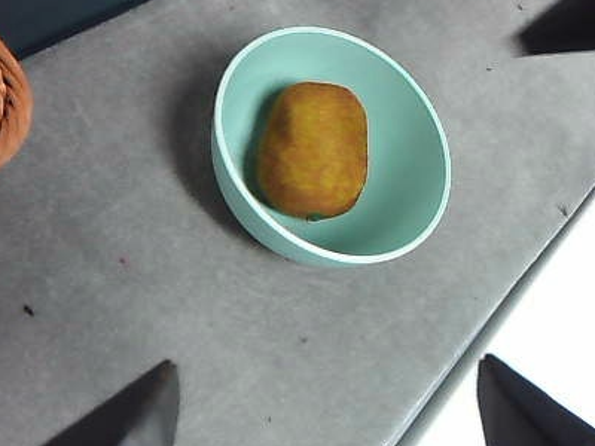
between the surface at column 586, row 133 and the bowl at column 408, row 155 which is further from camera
The surface at column 586, row 133

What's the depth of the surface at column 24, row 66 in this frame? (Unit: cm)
32.0 cm

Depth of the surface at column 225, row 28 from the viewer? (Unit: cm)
37.6 cm

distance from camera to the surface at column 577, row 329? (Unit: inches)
15.7 in

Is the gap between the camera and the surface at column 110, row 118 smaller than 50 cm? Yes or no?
Yes

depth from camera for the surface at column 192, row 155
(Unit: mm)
341 mm

